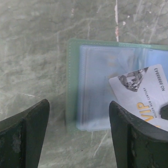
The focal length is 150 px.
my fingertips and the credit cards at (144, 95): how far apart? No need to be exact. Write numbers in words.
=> seven centimetres
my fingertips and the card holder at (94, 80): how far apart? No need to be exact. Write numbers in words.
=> four centimetres
